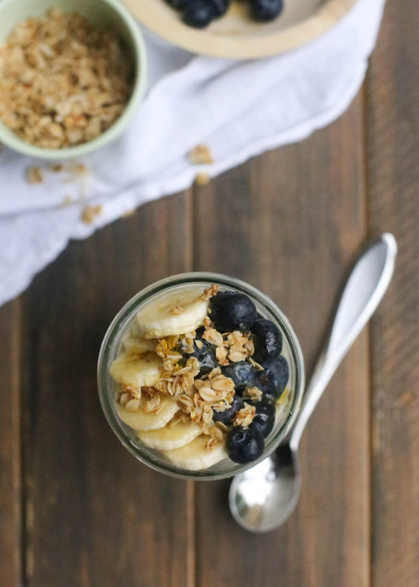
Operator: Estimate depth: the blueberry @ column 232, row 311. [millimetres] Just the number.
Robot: 341
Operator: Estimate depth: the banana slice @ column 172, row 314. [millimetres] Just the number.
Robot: 336
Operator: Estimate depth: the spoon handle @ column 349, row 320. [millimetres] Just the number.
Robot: 417
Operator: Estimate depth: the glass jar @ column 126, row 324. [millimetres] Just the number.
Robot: 370
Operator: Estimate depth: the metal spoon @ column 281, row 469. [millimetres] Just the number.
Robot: 422
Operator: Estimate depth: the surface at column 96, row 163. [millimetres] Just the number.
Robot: 417
